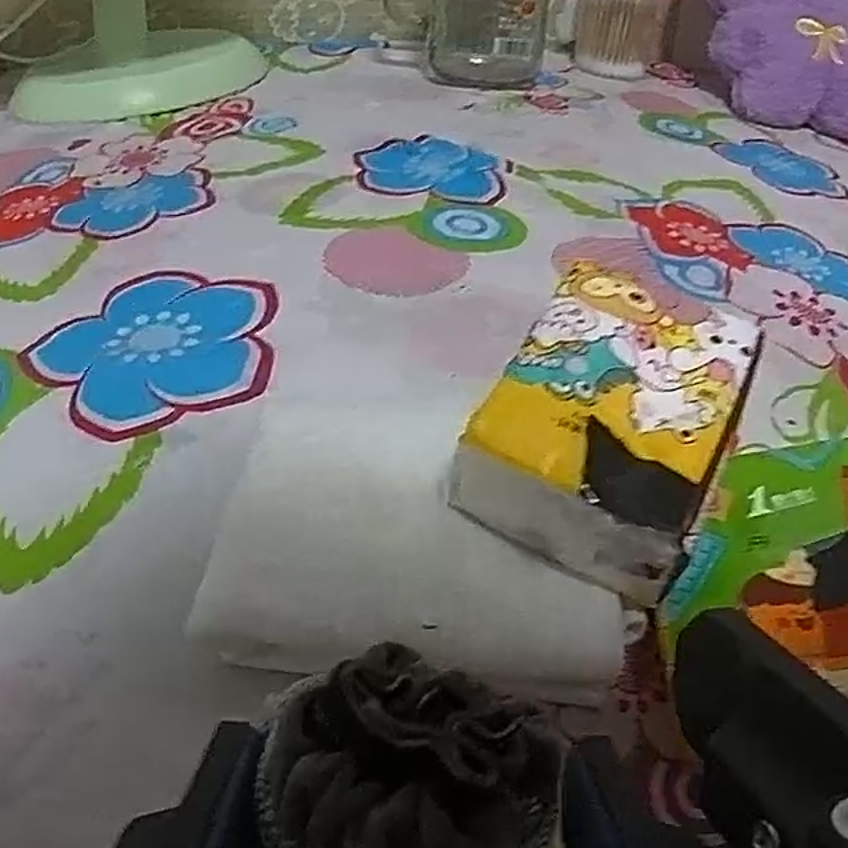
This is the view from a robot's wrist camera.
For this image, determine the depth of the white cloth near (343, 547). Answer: Approximately 0.165 metres
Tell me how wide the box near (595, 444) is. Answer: Approximately 0.047 metres
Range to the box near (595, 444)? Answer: Approximately 0.154 metres
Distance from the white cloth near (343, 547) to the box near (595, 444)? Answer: Approximately 0.054 metres
